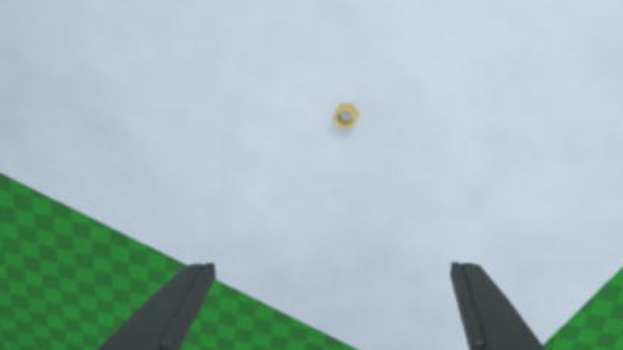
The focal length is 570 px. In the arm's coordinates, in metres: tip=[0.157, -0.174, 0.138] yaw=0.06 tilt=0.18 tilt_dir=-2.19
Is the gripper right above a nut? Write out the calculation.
Nut: at (340, 120)
Where the gripper would land: (390, 66)
Error right in the image ≈ -0.028 m
Error up in the image ≈ -0.031 m
Image right, in the arm's axes = (cos(yaw), sin(yaw)) = (cos(0.06), sin(0.06)) = (0.998, 0.060)
Image up, in the arm's axes = (-sin(yaw), cos(yaw)) = (-0.060, 0.998)
Move = error right · image right + error up · image up = -0.028 · (0.998, 0.060) + (-0.031) · (-0.060, 0.998) = (-0.026, -0.033) m
Target = tip + move = (0.157, -0.174) + (-0.026, -0.033) = (0.131, -0.207) m
Length of the move = √((-0.026)² + (-0.033)²) = 0.042 m
Lined up (within 0.02 m)? 0.042 ≥ 0.02, so no
